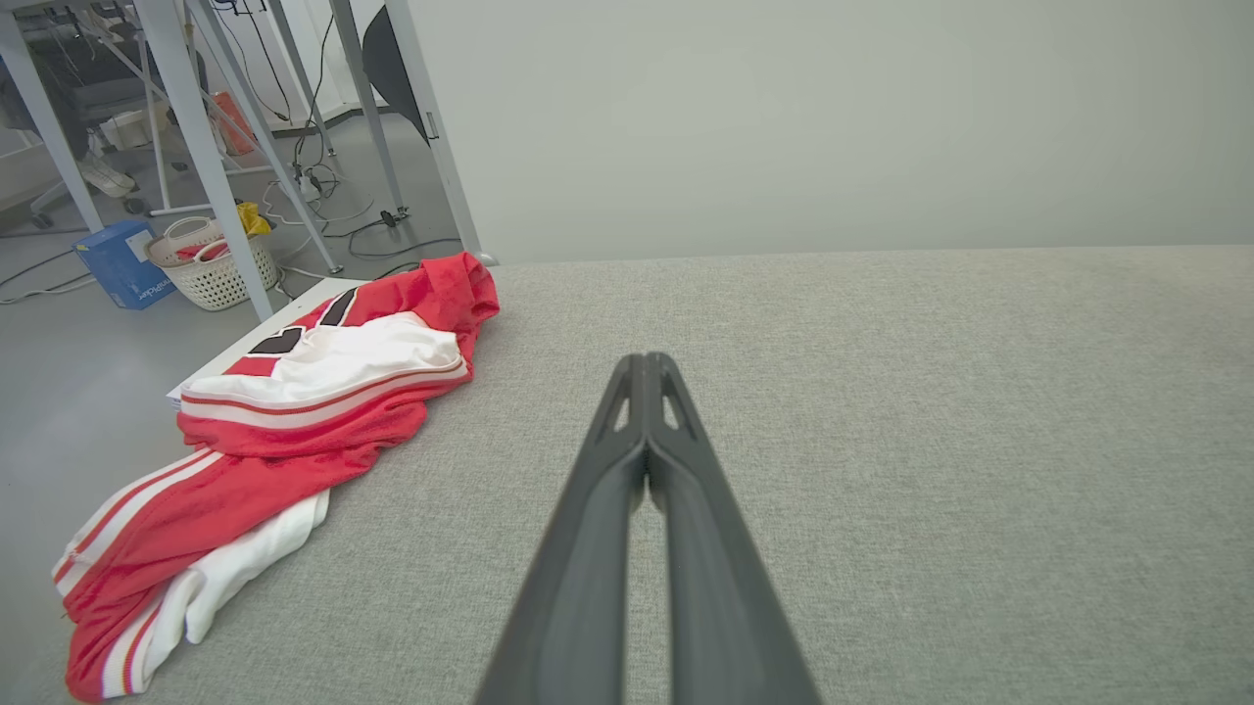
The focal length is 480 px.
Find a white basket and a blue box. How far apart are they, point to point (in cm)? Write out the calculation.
White basket: at (207, 280), depth ~ 114.3 cm
Blue box: at (132, 280), depth ~ 119.3 cm
Gap across the image ~ 25.9 cm
Depth gap = 119.3 - 114.3 = 5.0 cm
Straight-line distance = sqrt(gap across the image**2 + depth gap**2) = sqrt(25.9**2 + 5.0**2) = 26.4 cm
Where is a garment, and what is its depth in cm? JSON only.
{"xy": [289, 422], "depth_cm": 26.3}
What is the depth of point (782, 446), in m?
0.27
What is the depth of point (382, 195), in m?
1.74
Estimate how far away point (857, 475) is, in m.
0.25
